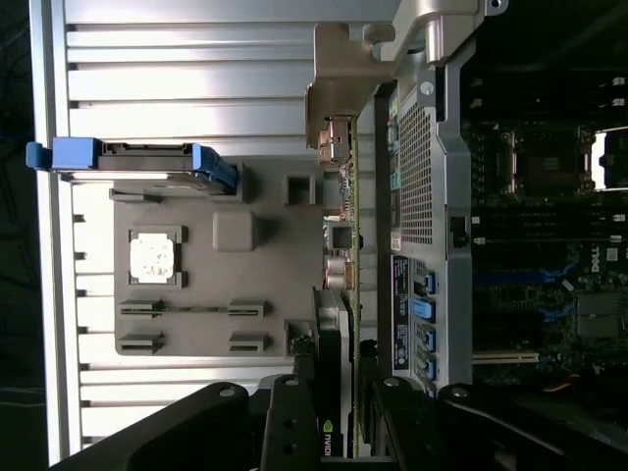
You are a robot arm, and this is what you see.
Operator: I need to know which is nearer the camera, point <503, 342> or point <94, 157>.
Robot: point <94, 157>
Operator: Determine whether point <155, 398> is located at a distance greater than 80 cm from the camera.
Robot: no
Operator: What is the distance between point <290, 291> and point <94, 157>, measured point to point (cm)?
Robot: 22.3
Operator: From point <503, 342>, how far is point <18, 122> (cm)?
Robot: 155.3
Operator: Measure point <516, 196> to point <155, 398>, straight line. Answer in cm.
Robot: 43.4
Operator: I need to know which is nearer the camera, point <344, 150> or point <290, 291>.
Robot: point <344, 150>
